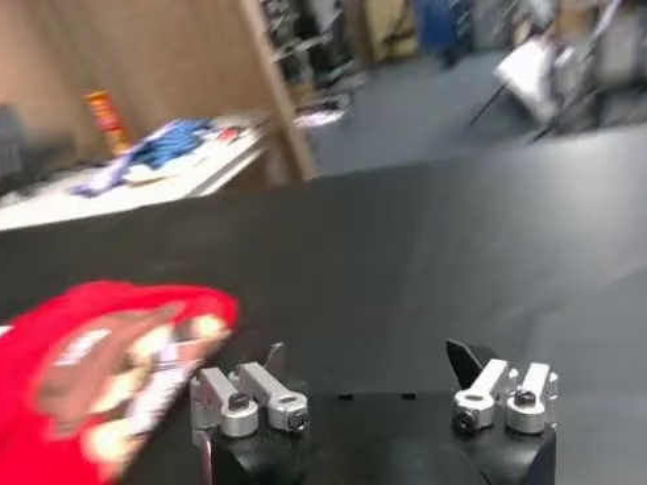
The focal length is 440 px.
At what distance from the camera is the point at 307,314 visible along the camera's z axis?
1.341 feet

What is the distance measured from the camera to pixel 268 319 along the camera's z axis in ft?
1.366

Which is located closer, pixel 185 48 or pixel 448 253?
pixel 448 253

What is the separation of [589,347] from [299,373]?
21.2 centimetres

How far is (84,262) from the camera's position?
2.152ft

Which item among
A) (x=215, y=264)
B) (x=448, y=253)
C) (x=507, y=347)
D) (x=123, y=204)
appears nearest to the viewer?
(x=507, y=347)

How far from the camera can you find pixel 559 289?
1.177ft

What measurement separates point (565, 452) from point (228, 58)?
149.9cm

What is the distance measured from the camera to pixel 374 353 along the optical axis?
1.104 ft

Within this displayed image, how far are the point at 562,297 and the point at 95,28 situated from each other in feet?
5.279

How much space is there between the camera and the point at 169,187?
102.2 cm

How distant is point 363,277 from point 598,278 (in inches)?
8.49

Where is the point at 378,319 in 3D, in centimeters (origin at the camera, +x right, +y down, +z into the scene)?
(4.9, 6.8, 37.8)

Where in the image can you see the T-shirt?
(67, 381)

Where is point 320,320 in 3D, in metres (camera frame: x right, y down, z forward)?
(-0.002, 0.071, 0.395)

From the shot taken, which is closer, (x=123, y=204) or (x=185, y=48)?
(x=123, y=204)

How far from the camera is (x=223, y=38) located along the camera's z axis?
1436 millimetres

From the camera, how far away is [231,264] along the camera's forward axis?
1.794 ft
